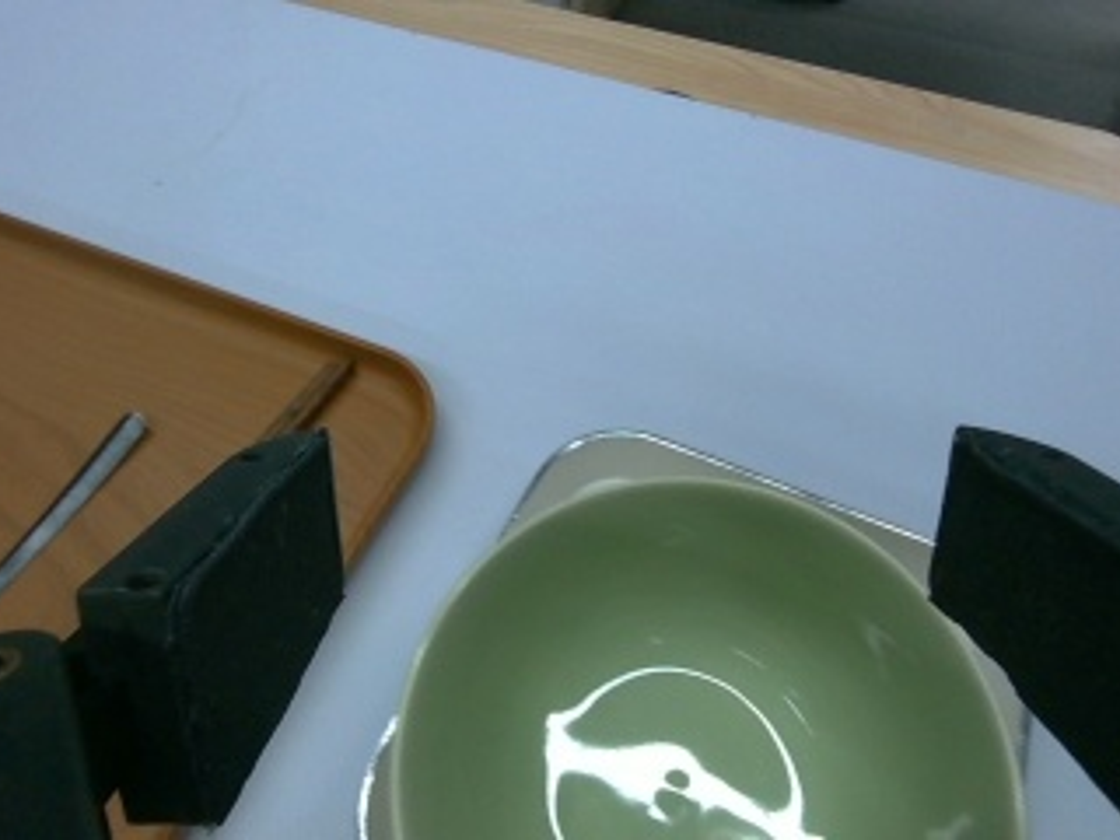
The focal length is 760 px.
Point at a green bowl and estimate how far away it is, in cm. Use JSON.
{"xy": [694, 673], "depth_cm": 20.8}
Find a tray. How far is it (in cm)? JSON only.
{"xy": [8, 334], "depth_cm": 29.5}
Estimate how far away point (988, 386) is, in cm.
28.3
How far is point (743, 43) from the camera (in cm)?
152.3
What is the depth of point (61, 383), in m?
0.280
